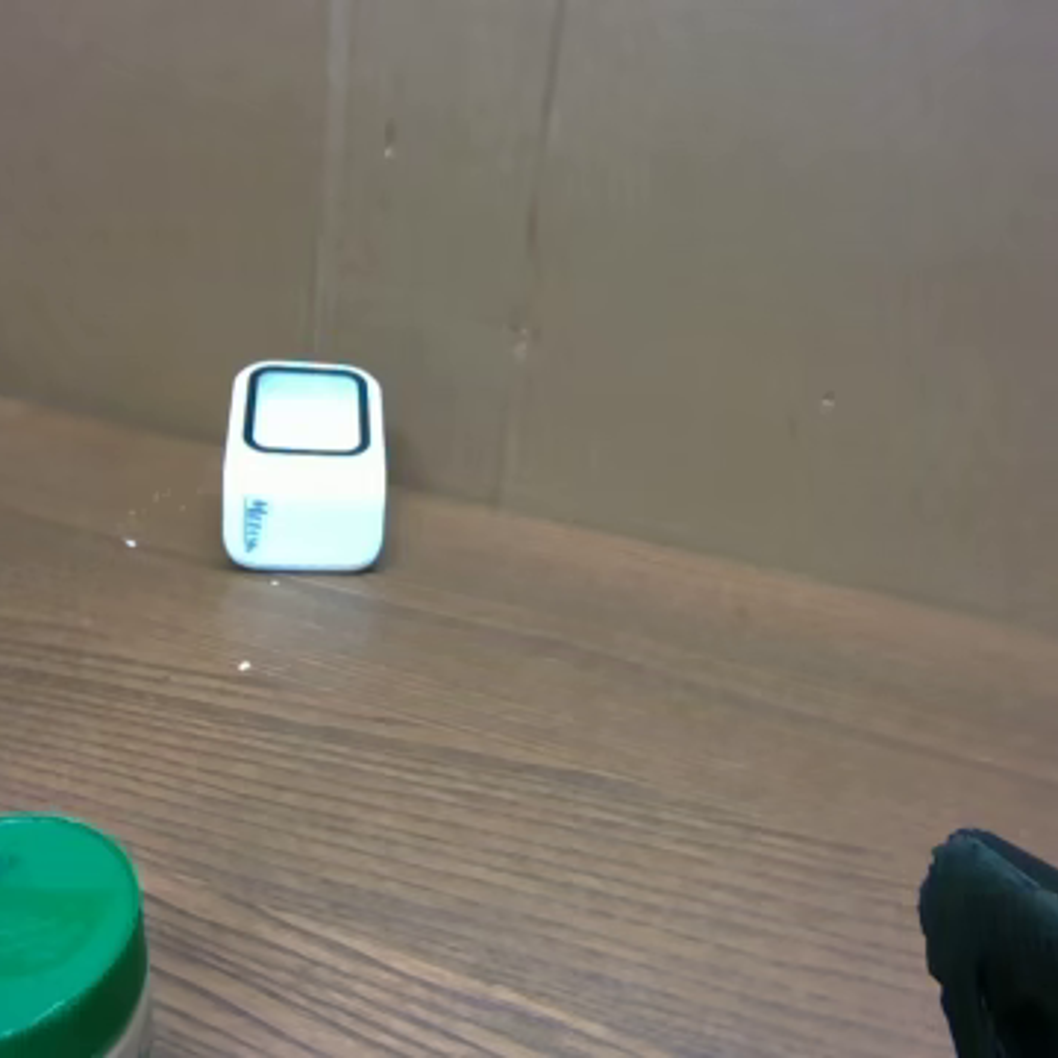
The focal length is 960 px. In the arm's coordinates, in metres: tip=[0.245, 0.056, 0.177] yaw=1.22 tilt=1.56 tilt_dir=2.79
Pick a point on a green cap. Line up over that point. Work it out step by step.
Green cap: at (57, 956)
Spot straight below the gripper: below the picture
Gap right in the picture: about -0.078 m
Gap up in the picture: about 0.075 m
Picture right, in the arm's axes = (cos(yaw), sin(yaw)) = (cos(1.22), sin(1.22)) = (0.344, 0.939)
Picture up, in the arm's axes = (-sin(yaw), cos(yaw)) = (-0.939, 0.344)
Move = gap right * picture right + gap up * picture up = -0.078 * (0.344, 0.939) + 0.075 * (-0.939, 0.344) = (-0.097, -0.047) m
Goal = tip + move = (0.245, 0.056) + (-0.097, -0.047) = (0.148, 0.009) m
Length of the move = sqrt((-0.097)^2 + (-0.047)^2) = 0.108 m
Lined up already (within 0.02 m)? 0.108 >= 0.02, so no
